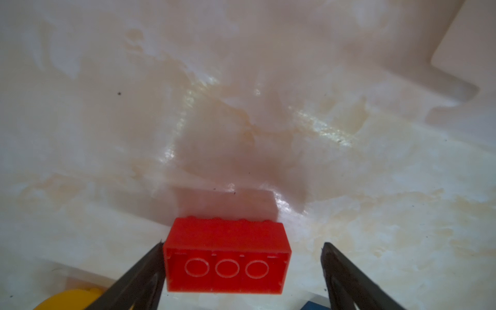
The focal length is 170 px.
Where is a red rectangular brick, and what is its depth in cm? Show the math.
Location: (226, 257)
Opposite edges: (163, 254), (290, 257)
Span in the image = √((290 - 163)² + (257 - 254)²) = 127 px
Actual span ≈ 6.5 cm
Depth = focal length × actual span / span in the image = 170 × 6.5 / 127 = 8.7 cm
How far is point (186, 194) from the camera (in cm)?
10.2
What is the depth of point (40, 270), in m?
0.118
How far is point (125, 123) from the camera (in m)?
0.086
